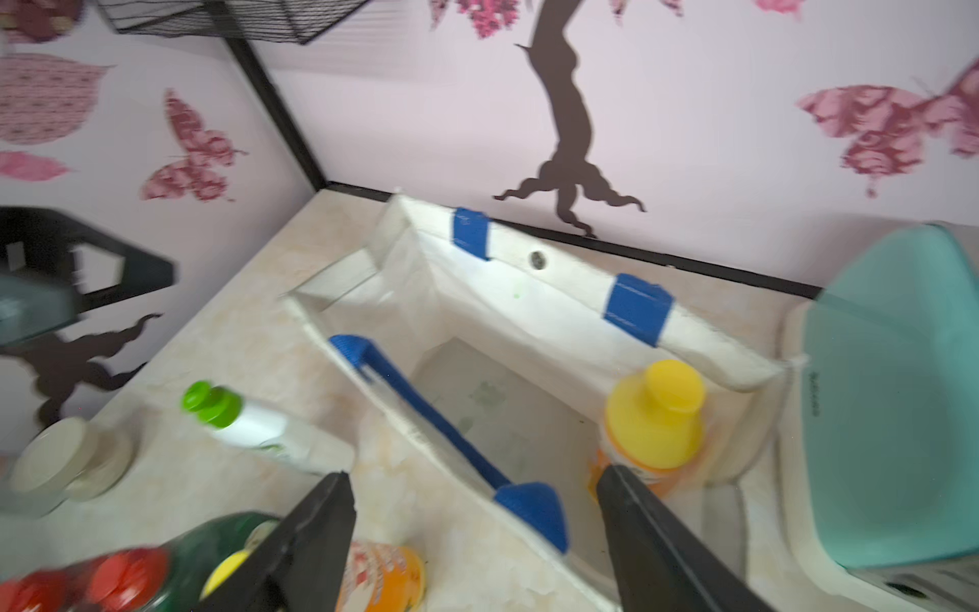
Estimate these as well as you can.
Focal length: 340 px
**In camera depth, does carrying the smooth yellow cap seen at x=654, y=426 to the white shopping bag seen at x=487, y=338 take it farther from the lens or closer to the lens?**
farther

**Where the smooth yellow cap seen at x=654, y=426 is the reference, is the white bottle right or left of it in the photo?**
left

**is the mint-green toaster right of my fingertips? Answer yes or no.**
yes

